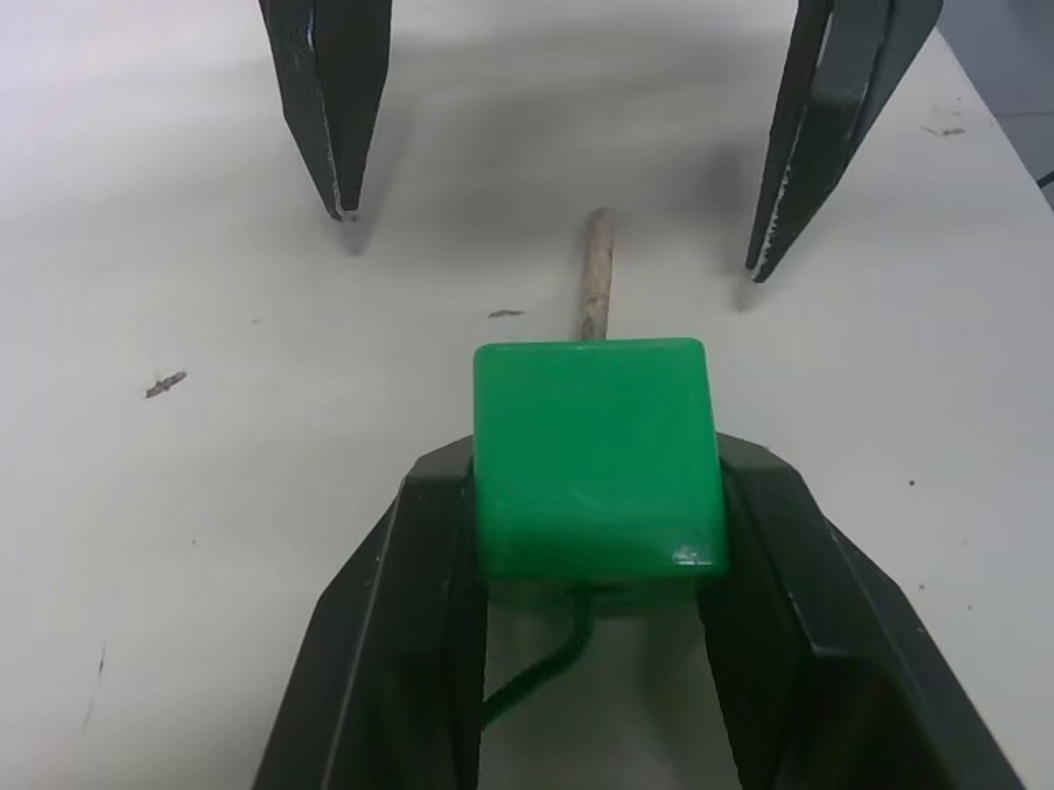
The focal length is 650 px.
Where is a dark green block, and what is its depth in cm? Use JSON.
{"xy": [595, 455], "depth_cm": 7.4}
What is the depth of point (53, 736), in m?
0.088
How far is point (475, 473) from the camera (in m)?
0.076
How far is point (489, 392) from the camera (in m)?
0.079
